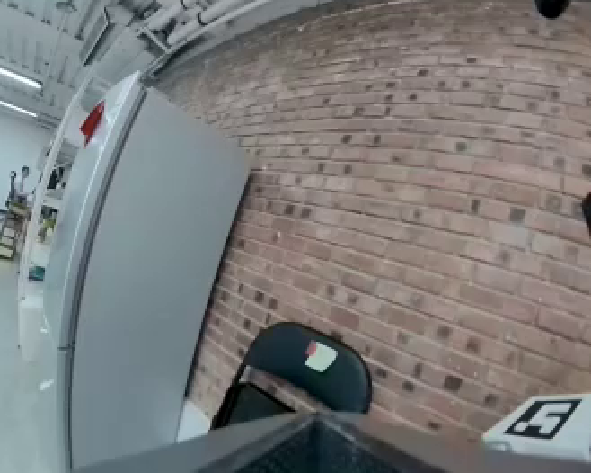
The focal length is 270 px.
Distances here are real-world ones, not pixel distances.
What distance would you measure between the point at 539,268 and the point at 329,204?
0.655m

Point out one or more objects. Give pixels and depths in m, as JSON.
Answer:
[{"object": "chair", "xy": [293, 374], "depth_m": 0.760}, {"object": "wall", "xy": [446, 177], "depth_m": 0.724}]

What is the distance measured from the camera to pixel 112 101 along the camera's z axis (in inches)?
29.77

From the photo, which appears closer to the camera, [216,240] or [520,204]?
[520,204]

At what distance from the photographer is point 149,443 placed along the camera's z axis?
0.905 meters

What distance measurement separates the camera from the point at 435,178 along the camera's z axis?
0.742 metres

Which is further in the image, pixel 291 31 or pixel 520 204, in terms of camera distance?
pixel 291 31

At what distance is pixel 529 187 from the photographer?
584 mm

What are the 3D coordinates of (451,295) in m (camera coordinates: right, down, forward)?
(0.409, 0.146, 0.633)

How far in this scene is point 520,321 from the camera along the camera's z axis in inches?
20.40

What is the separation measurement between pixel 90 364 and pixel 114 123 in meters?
0.747

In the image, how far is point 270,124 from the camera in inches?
48.19

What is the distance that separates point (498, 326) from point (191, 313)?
41.02 inches

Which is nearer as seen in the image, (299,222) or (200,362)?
(299,222)

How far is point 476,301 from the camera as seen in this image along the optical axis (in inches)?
23.33

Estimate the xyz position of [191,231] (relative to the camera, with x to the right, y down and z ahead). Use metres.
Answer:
(-0.379, -0.025, 0.962)

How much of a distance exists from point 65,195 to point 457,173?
4.436 feet

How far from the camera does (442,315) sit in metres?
0.631
